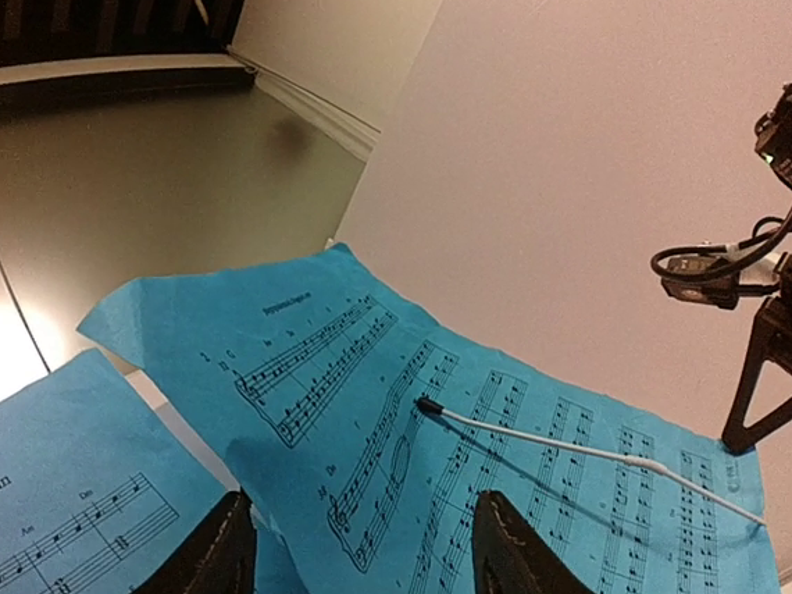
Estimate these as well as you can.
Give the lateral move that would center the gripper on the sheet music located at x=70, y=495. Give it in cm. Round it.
10 cm to the left, approximately.

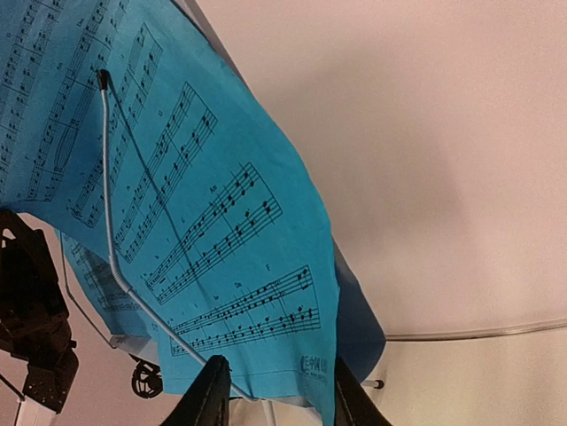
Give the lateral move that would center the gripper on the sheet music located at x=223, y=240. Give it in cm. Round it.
2 cm to the left, approximately.

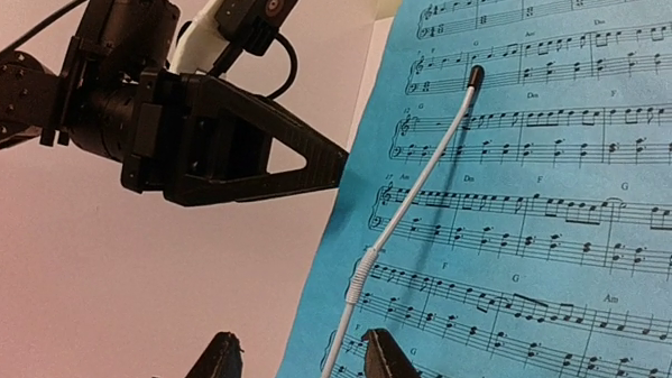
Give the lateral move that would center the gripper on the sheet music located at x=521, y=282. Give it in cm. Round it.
8 cm to the right, approximately.

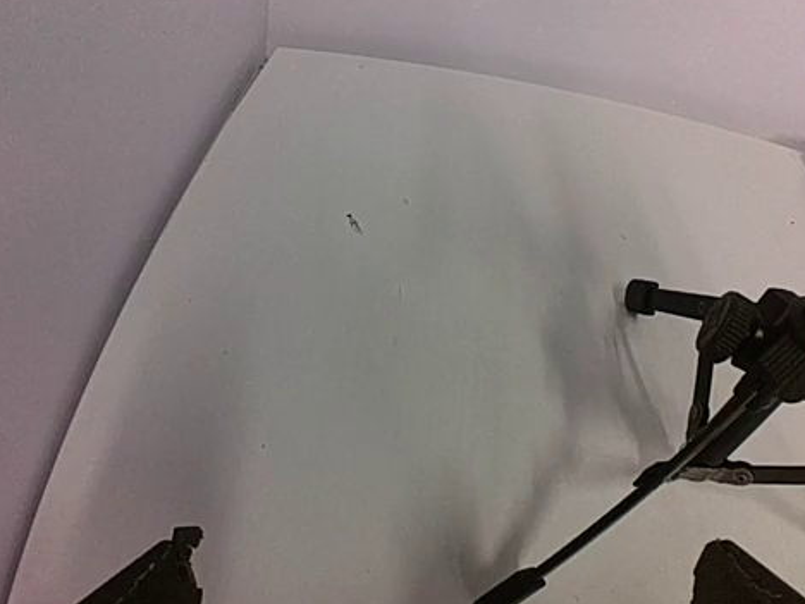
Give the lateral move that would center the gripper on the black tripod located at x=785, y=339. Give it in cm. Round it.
9 cm to the right, approximately.

